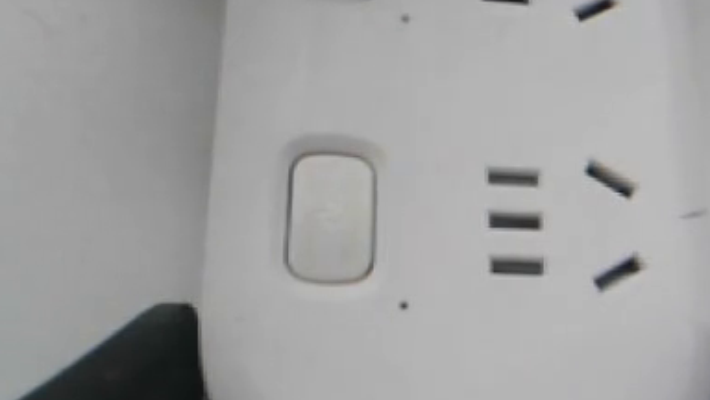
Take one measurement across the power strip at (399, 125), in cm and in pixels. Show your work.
Actual span: about 6.2 cm
Edges: (217, 125), (696, 125)
Span in pixels = 696 - 217 = 479 px
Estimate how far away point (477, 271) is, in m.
0.11
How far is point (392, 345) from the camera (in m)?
0.10
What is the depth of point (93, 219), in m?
0.14
